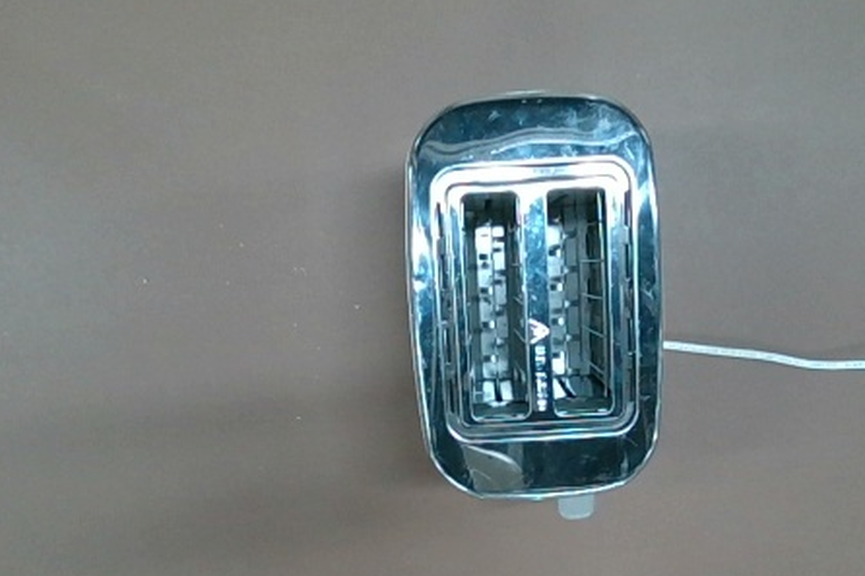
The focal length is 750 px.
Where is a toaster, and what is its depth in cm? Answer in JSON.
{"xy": [530, 297], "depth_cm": 46.0}
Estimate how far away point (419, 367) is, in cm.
47.2
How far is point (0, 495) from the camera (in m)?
0.660
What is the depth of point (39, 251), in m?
0.630
